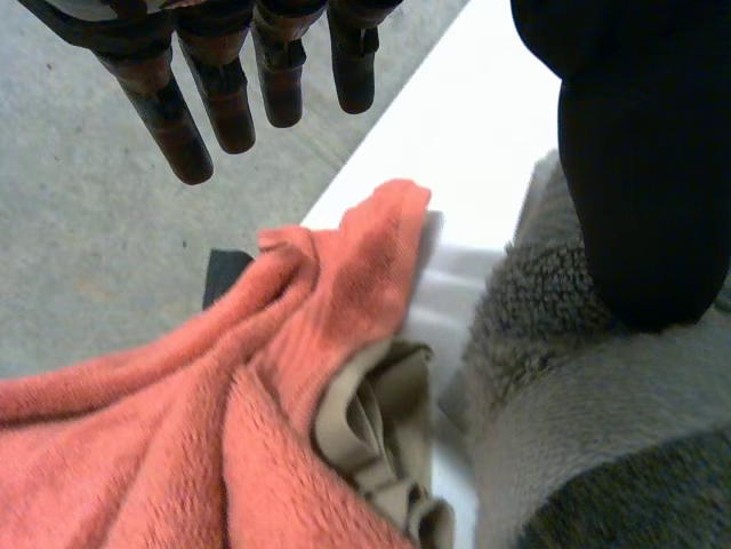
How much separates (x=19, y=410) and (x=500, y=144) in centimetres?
31.1

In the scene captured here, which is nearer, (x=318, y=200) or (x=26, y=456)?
(x=26, y=456)

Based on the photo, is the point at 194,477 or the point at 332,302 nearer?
the point at 194,477

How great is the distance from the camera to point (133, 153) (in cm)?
51.6

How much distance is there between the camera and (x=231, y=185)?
563 millimetres

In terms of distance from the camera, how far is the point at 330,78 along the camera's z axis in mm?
592

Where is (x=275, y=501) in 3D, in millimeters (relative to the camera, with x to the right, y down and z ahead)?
(-24, 60, 119)

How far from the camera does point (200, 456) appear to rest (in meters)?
0.148

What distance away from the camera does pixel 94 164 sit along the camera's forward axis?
502 mm

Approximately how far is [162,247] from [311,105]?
10.30 inches

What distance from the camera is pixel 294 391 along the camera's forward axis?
0.180 m

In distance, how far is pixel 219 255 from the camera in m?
0.359

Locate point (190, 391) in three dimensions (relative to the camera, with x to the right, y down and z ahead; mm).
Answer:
(-71, 45, 179)

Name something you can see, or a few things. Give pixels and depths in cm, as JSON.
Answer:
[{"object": "beige cloth", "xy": [383, 424], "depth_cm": 17.5}]

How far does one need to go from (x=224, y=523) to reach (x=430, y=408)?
3.46 inches

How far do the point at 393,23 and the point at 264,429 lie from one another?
2.044 feet

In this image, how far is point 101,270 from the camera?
0.520 m

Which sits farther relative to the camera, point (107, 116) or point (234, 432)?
point (107, 116)
